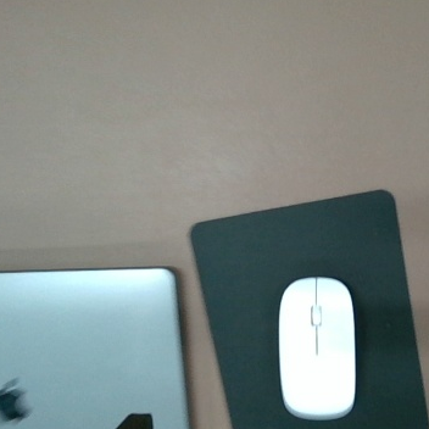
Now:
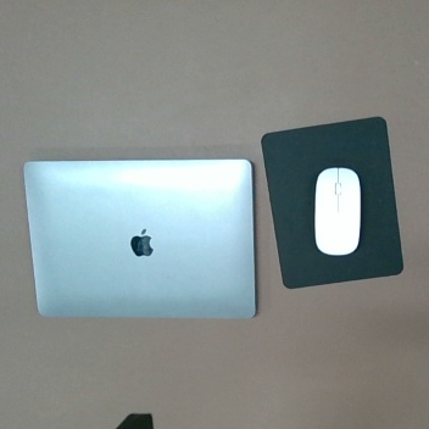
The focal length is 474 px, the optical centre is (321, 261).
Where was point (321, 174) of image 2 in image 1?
[288, 290]
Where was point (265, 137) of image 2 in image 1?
[196, 228]
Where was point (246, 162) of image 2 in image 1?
[166, 273]
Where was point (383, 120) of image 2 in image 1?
[388, 194]
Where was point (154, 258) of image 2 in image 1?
[30, 423]
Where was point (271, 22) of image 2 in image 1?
[194, 40]
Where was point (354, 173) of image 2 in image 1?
[342, 286]
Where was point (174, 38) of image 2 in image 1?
[38, 73]
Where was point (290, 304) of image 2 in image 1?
out of view
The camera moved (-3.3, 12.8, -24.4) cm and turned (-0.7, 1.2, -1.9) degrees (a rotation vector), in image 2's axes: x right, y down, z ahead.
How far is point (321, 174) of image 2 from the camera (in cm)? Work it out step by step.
Match in image 1: (288, 290)
Lens distortion: small
Without the rotation = (288, 290) rotated by (0.7, -1.2, 1.9) degrees = (277, 283)
Shift in y = 283 − 174 = 109 px
Pixels from centre = 283 − 261 = 22 px
Depth = (focal length × move down − pixels from centre × move ahead) / shift = (474 × 12.8 − 22 × (-24.4)) / 109 = (6067.2 − (-536.8)) / 109 = 6604 / 109 = 60.6 cm
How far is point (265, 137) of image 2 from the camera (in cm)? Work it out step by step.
Match in image 1: (196, 228)
Lens distortion: small
Without the rotation = (196, 228) rotated by (0.7, -1.2, 1.9) degrees = (186, 218)
Shift in y = 218 − 137 = 81 px
Pixels from centre = 218 − 261 = -43 px
Depth = (focal length × move down − pixels from centre × move ahead) / shift = (474 × 12.8 − (-43) × (-24.4)) / 81 = (6067.2 − 1049.2) / 81 = 5018 / 81 = 62.0 cm
